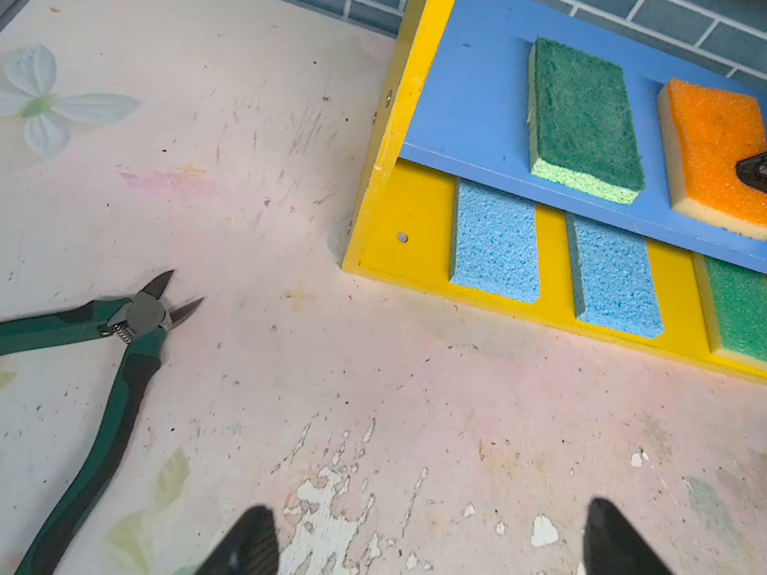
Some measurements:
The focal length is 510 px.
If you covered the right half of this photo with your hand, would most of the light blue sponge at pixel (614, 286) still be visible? no
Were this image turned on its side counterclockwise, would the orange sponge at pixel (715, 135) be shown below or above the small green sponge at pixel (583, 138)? above
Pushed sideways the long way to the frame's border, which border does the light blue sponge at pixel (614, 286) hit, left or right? left
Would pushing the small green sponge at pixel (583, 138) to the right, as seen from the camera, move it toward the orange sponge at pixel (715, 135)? yes
